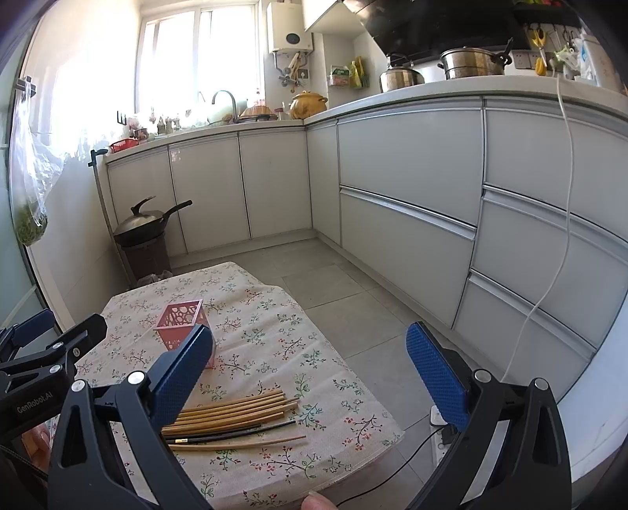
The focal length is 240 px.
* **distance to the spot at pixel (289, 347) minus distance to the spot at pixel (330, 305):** -545 mm.
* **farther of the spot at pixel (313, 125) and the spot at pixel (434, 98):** The spot at pixel (313, 125).
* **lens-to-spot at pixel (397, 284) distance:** 871 mm.
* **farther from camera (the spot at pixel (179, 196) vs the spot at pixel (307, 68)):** The spot at pixel (307, 68).
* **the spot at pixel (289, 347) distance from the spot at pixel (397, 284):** 589 mm.
